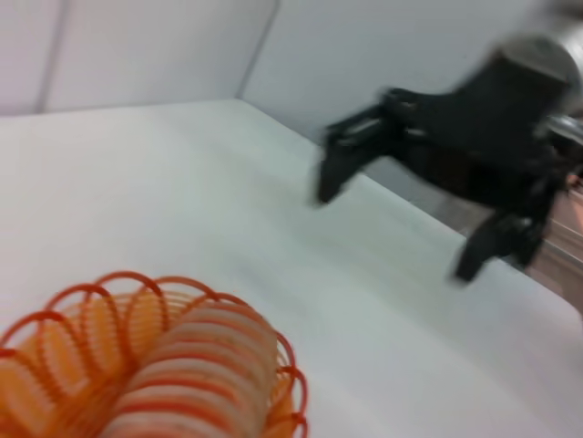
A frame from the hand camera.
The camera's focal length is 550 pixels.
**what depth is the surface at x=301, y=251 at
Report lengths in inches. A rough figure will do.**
20in.

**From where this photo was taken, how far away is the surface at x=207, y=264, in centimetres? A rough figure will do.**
42cm.

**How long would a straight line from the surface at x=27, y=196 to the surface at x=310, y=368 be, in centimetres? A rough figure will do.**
23cm.

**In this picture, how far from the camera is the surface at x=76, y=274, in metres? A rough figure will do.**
0.35m.

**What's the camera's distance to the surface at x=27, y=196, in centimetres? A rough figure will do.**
39cm.

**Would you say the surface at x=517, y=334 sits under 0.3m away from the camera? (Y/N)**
N.

